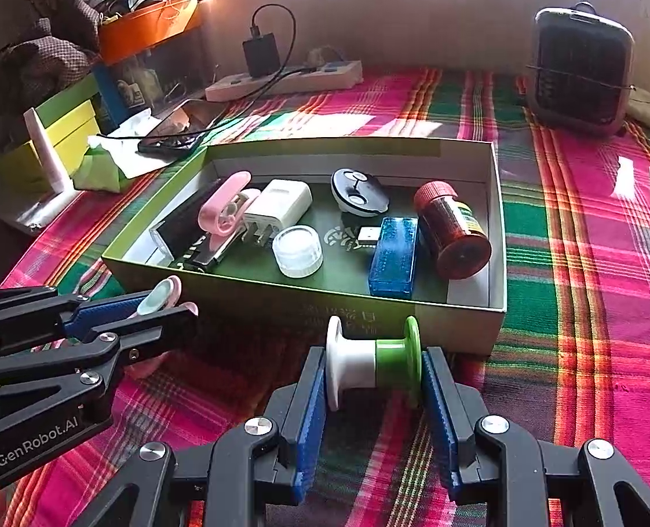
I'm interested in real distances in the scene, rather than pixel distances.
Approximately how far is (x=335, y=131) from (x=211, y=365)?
10.51 inches

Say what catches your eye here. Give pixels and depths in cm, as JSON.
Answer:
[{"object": "white-and-green spool", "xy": [373, 361], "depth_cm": 11.2}, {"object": "plaid cloth", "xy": [634, 315], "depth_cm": 14.2}]

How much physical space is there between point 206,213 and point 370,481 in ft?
0.601

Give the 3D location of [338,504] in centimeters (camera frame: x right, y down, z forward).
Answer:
(0.2, 9.7, 11.9)

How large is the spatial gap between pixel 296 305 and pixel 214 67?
0.708 m

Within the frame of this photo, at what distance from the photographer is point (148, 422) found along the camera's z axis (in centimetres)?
16.0

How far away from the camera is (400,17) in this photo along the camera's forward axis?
0.460m

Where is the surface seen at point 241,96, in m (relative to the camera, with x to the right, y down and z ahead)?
(-0.139, -0.262, 0.511)

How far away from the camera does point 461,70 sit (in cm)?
47.3

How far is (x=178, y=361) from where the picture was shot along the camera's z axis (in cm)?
18.4

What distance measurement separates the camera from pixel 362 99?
0.418 metres

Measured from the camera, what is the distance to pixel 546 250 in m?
0.191

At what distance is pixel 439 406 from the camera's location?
8.4 cm

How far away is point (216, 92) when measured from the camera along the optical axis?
52.4 centimetres

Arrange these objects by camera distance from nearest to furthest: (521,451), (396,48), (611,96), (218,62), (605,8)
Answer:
(521,451) < (611,96) < (605,8) < (396,48) < (218,62)

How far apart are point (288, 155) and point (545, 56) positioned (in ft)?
0.925

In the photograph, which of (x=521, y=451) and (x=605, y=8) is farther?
(x=605, y=8)
